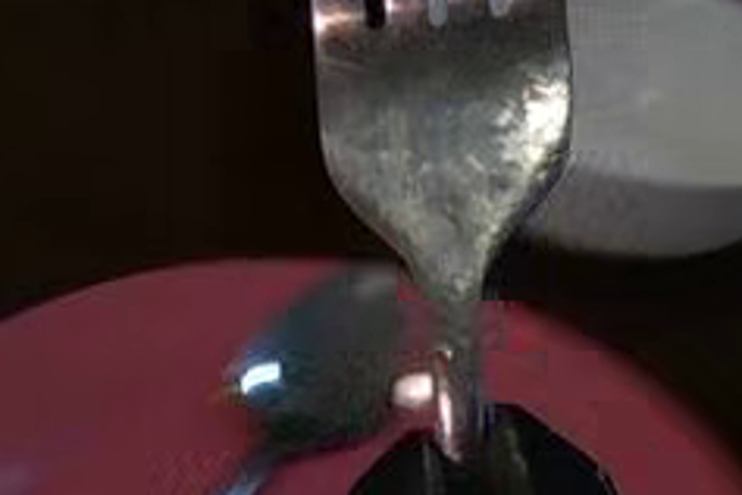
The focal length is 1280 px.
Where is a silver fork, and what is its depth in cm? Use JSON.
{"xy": [449, 89], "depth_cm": 12.1}
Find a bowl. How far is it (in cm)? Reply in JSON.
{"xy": [718, 111], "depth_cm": 42.9}
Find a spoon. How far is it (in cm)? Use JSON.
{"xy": [308, 380], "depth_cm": 30.2}
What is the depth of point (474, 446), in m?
0.11
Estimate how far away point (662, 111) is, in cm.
43.7
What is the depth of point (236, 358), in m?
0.31
